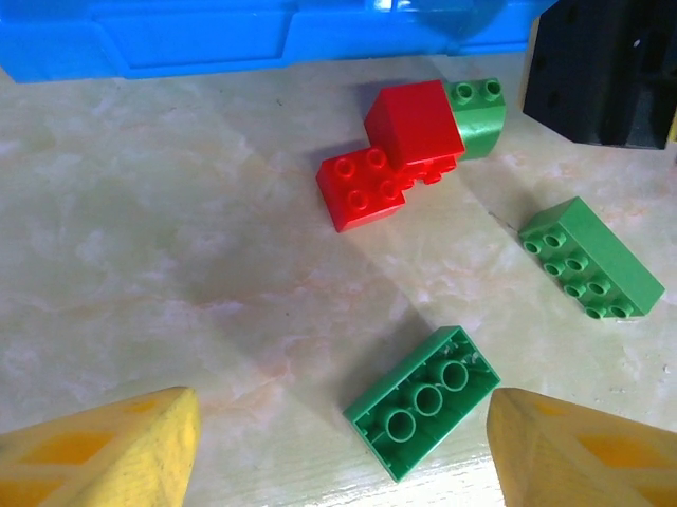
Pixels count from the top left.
Is the distance from the camera to the spot at pixel (275,190) smaller than the distance from the camera to the spot at pixel (284,32)? (yes/no) -> No.
The spot at pixel (296,383) — depth? -> ~18.9 centimeters.
Looking at this photo, what's the depth of the spot at pixel (372,267)? -> ~20.7 centimeters.
Check whether the distance from the camera to the spot at pixel (134,239) is below 30 centimeters. (yes/no) -> Yes.
Say how far the spot at pixel (134,239) is from the spot at pixel (296,383). -> ~9.8 centimeters.
Camera-to-spot at pixel (3,130) range? -> ~18.3 centimeters.
Please estimate how far the spot at pixel (3,130) lies from the spot at pixel (275,190). -> ~12.2 centimeters.
What's the distance to the spot at pixel (296,211) from the camera position? -> ~20.4 centimeters.
